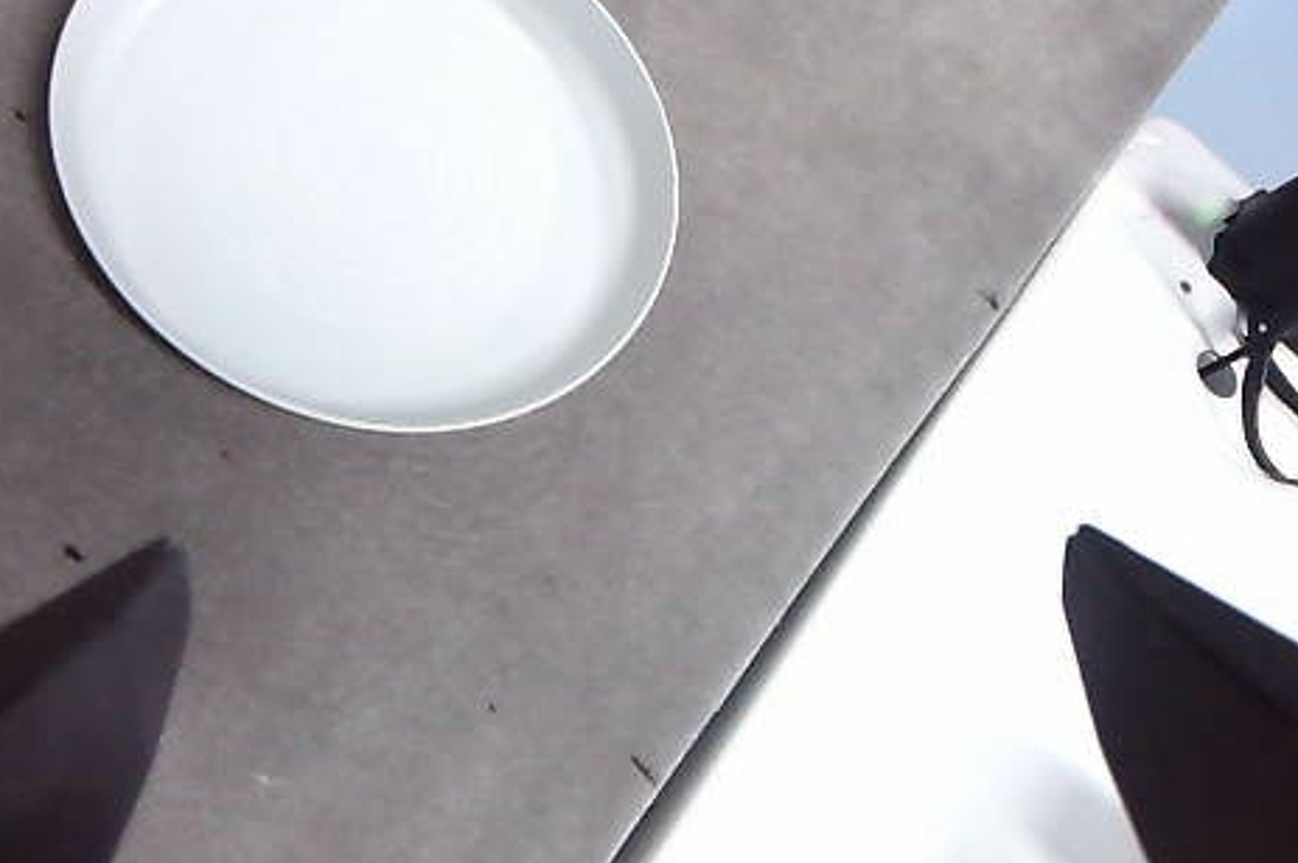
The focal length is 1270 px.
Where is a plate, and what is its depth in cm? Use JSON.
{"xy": [365, 149], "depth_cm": 39.0}
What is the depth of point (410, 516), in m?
0.353
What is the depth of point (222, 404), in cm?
34.4
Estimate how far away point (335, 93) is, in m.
0.393
